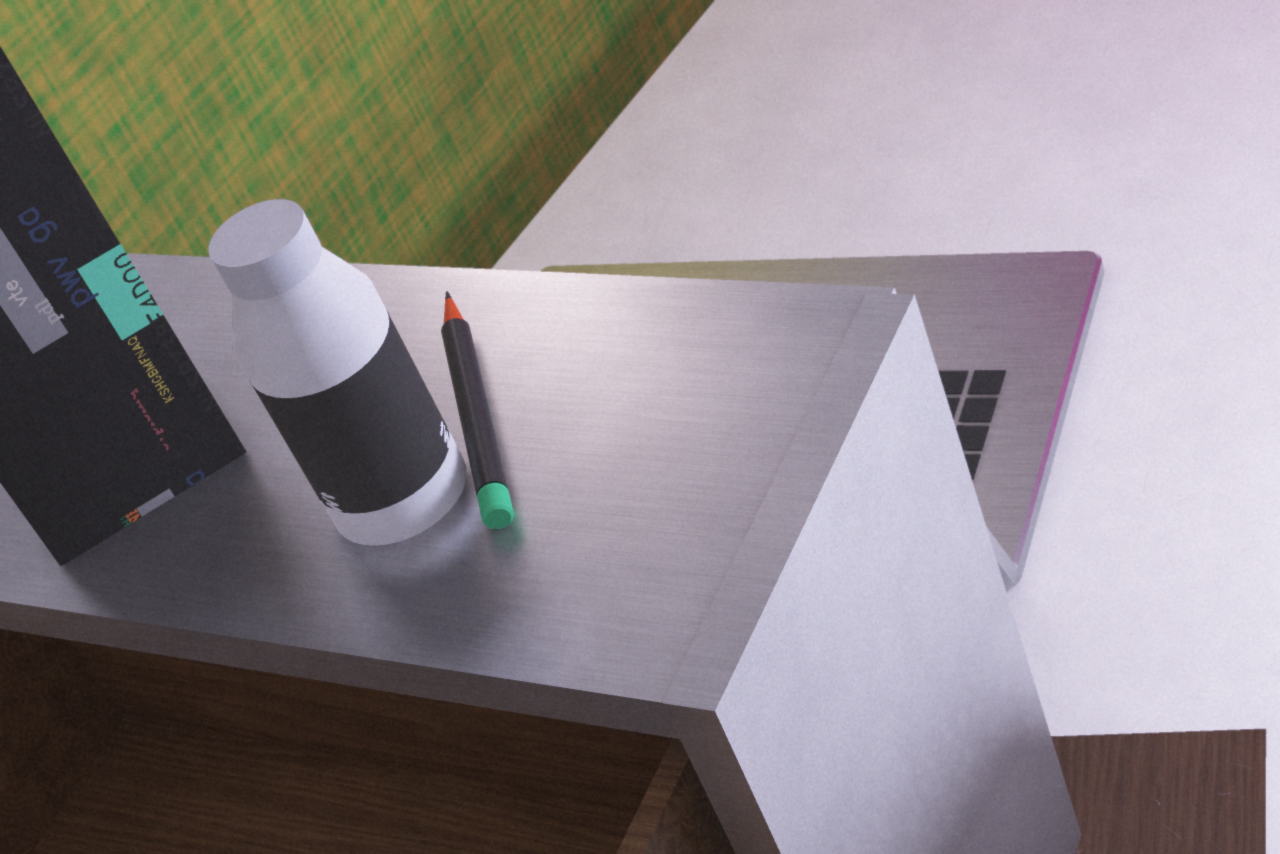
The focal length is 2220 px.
the pen seen at column 475, row 420 camera distance = 713 millimetres.
the surface at column 667, row 449 camera distance = 689 millimetres.
the bottle seen at column 336, row 377 compared to the surface at column 959, row 431, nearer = The bottle seen at column 336, row 377.
the surface at column 175, row 428 depth value = 736 millimetres.
farther from viewpoint the surface at column 353, row 159 vs the surface at column 912, row 789 = The surface at column 353, row 159.
foreground pick, the surface at column 547, row 123 vs the surface at column 765, row 272 = The surface at column 765, row 272.
